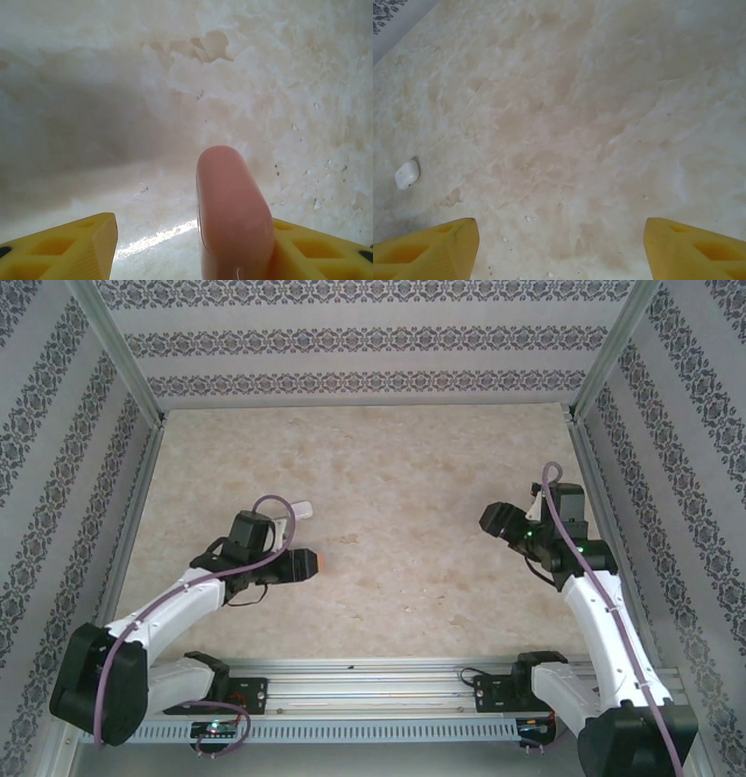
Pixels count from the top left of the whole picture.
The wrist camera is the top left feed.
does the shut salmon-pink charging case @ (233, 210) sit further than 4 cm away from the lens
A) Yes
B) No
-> A
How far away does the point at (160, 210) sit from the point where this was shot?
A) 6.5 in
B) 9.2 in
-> A
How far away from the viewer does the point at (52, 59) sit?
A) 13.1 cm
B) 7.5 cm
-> A
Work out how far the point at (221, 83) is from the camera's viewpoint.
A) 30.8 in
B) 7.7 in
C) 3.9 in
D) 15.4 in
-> B
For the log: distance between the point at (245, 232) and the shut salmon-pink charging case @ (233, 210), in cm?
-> 0.7 cm
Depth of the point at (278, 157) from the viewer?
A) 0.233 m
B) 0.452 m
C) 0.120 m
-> A
